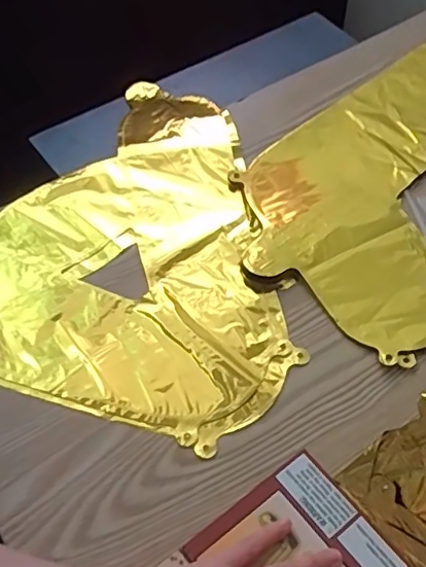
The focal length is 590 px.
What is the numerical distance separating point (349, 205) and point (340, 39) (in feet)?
1.062

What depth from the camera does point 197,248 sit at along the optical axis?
0.537m

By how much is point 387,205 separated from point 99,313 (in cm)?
28.9

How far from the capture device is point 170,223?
554 millimetres

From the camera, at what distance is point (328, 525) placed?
0.388 m

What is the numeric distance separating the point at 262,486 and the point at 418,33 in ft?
1.876

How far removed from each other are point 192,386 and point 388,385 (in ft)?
0.508

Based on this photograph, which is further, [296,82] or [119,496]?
[296,82]

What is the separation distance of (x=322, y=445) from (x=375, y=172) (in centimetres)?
29.4

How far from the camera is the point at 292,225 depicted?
1.783ft

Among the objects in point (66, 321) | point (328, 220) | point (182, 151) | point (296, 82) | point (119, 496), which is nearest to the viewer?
point (119, 496)

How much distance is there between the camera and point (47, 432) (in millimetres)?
440

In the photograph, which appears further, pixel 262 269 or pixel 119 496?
pixel 262 269

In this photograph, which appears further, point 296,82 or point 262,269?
point 296,82

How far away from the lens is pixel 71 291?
20.37 inches

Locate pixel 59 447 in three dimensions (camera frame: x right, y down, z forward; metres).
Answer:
(-0.112, 0.122, 0.431)

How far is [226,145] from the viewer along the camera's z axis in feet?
2.033

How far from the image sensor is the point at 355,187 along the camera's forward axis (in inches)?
22.80

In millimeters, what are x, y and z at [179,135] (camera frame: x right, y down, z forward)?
(-32, -149, 634)

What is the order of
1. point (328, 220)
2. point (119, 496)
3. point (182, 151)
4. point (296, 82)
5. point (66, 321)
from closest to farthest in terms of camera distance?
point (119, 496), point (66, 321), point (328, 220), point (182, 151), point (296, 82)

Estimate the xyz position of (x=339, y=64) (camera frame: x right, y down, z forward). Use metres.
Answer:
(0.146, -0.245, 0.691)

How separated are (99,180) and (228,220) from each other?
0.431 feet

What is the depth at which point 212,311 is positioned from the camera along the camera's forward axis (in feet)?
1.627
